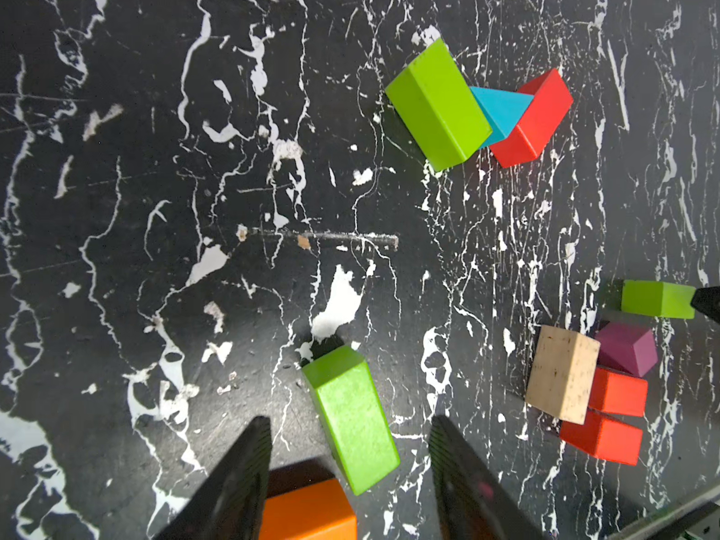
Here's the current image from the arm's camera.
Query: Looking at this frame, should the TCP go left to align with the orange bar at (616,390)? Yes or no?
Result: No
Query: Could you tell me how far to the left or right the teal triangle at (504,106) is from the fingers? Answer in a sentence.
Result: To line the gripper up with the teal triangle at (504,106), it needs to move 9.4 cm right.
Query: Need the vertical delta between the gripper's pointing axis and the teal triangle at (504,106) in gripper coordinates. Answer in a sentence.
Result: For the arm to point straight at the teal triangle at (504,106), its up/down shift in the gripper's own frame is 8.2 cm up.
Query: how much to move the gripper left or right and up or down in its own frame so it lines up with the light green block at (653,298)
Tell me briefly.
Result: Move 26.1 cm right and 6.0 cm down.
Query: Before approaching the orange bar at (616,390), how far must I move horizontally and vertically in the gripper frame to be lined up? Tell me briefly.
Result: Shift 20.4 cm right and 10.3 cm down.
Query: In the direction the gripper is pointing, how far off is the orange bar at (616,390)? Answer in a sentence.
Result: Only counting the approach direction, the orange bar at (616,390) is forward of the fingertip plane by 10.7 cm.
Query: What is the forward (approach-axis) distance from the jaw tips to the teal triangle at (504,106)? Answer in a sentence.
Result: Moving straight along its axis, the tool tip reaches the level of the teal triangle at (504,106) after 14.7 cm.
